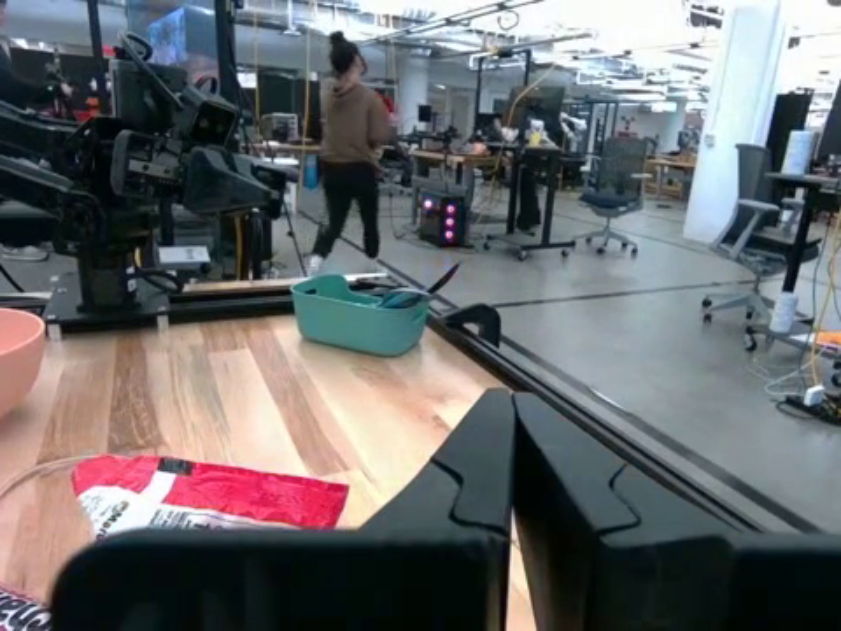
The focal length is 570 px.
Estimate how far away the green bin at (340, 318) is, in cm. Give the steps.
Physical span ≈ 15.4 cm
Edges: (294, 300), (423, 330)
Apparent span = √((423 - 294)² + (330 - 300)²) = 132 px
Distance = focal length · physical span / apparent span = 570 · 15.4 / 132 = 66.5 cm
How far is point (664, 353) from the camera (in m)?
3.32
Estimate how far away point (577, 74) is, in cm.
561.1
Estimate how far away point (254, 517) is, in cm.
18.9
